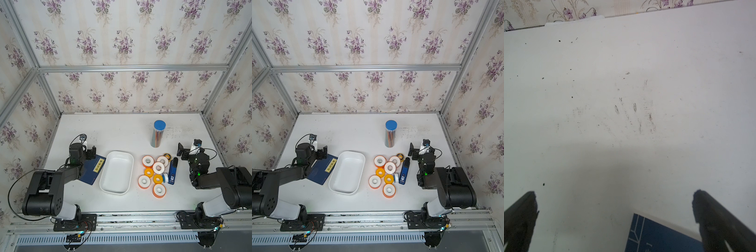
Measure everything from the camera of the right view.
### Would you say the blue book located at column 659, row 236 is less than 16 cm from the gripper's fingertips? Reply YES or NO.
YES

